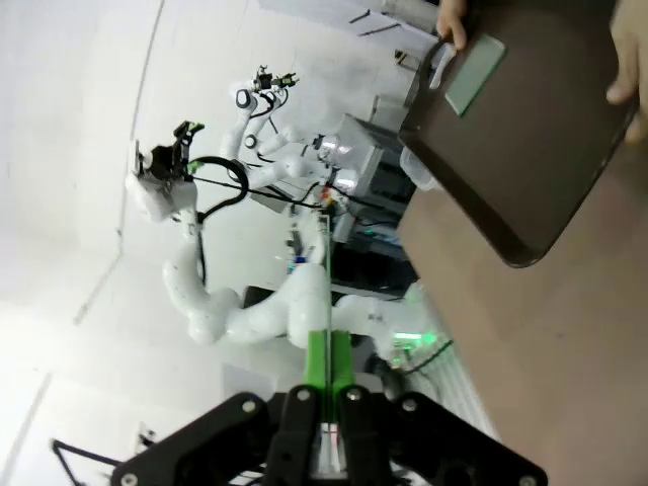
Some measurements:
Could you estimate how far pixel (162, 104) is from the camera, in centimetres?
277.0 centimetres

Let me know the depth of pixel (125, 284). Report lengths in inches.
125.6 inches

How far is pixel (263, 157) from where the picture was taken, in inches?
102.1 inches

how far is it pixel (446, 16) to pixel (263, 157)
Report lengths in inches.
88.5 inches

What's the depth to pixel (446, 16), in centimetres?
46.5 centimetres

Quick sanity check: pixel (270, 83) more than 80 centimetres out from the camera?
yes

